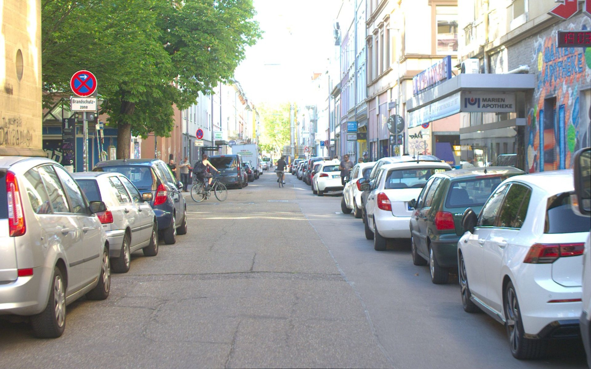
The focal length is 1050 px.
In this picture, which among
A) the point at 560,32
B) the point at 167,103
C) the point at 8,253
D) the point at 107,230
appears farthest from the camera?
the point at 167,103

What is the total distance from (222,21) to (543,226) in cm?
3359

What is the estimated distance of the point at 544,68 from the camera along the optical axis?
76.0 ft

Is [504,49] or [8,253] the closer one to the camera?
[8,253]

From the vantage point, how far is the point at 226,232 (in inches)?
855

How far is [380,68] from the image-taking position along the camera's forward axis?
62.6 metres

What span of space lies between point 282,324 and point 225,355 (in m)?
1.74

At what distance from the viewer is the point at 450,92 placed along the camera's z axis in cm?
2610

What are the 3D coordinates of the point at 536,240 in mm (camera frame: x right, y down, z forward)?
(1857, 455, 8079)

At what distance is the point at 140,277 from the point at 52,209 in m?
4.99

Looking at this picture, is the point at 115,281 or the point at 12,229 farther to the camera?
the point at 115,281

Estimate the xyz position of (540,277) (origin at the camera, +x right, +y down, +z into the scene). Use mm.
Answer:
(1831, 712, 7807)

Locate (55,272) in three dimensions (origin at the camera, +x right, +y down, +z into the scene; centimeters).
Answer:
(-194, 75, 861)

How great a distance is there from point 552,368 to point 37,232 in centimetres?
421

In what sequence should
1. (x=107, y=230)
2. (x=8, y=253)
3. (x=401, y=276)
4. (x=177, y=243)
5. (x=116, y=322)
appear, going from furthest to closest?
(x=177, y=243), (x=401, y=276), (x=107, y=230), (x=116, y=322), (x=8, y=253)

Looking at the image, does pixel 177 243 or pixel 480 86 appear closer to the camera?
pixel 177 243

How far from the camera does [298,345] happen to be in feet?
28.3

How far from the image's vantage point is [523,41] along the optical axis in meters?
24.9

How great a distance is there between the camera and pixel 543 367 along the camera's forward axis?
8.01m

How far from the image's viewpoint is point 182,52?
40070mm

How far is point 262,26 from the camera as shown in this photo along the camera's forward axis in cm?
4233

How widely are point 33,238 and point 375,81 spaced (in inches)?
2388

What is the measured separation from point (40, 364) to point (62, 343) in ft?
2.87
